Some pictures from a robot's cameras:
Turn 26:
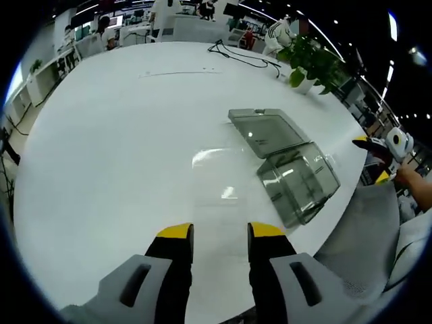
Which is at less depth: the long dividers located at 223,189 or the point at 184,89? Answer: the long dividers located at 223,189
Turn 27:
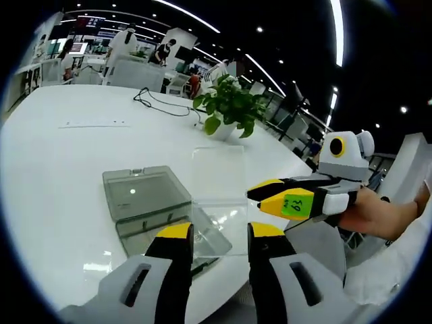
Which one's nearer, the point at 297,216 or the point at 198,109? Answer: the point at 297,216
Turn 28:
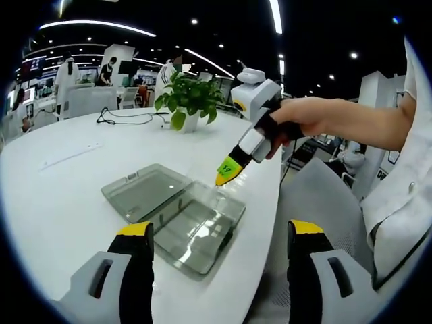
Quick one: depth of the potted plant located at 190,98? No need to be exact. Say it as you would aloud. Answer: sixty-one centimetres
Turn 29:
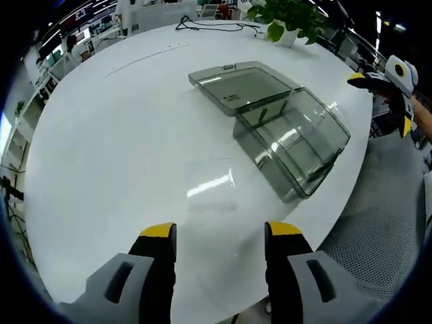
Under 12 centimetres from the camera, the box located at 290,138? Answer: no
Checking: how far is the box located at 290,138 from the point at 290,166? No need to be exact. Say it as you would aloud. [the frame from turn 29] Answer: five centimetres
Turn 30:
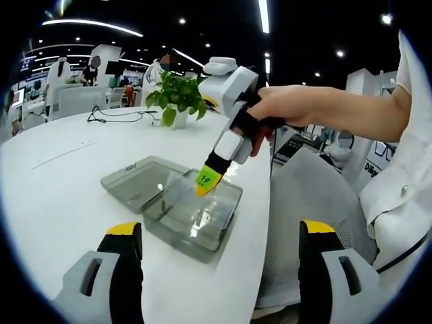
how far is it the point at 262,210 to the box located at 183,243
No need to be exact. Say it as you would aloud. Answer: twenty-one centimetres
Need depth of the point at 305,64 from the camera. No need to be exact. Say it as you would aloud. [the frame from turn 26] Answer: forty-four centimetres
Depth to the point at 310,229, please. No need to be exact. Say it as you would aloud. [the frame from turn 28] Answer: eight centimetres
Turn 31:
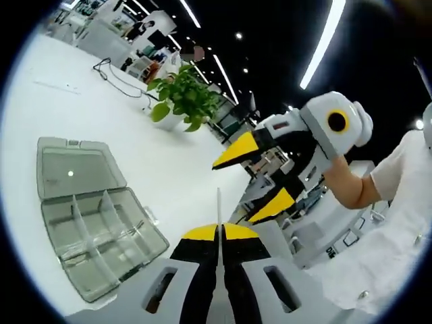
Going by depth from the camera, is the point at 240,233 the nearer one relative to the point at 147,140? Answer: yes
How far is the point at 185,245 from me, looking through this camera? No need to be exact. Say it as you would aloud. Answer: seven centimetres
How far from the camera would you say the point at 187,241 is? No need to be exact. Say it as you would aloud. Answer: eight centimetres
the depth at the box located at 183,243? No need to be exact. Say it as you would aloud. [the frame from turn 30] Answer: sixteen centimetres
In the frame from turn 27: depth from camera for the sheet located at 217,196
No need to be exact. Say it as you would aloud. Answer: thirteen centimetres
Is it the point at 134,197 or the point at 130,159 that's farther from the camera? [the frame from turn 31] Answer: the point at 130,159
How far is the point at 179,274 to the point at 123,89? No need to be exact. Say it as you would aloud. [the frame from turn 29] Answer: thirty-three centimetres
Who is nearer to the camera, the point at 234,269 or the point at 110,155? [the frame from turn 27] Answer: the point at 234,269
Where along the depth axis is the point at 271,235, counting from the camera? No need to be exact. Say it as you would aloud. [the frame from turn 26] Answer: eight centimetres
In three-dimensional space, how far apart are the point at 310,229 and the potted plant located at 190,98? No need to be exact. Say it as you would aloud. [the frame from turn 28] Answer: sixty-seven centimetres
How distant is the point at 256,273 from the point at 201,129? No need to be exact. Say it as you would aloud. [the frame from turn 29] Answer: nineteen centimetres
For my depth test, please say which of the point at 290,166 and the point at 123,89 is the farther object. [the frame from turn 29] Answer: the point at 123,89
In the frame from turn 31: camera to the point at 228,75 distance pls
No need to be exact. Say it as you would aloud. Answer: four hundred seventy-six centimetres
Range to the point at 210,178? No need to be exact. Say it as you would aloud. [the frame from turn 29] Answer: sixteen centimetres
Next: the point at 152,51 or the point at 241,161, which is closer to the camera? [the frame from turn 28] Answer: the point at 241,161
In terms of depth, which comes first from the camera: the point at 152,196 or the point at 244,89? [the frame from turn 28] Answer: the point at 244,89
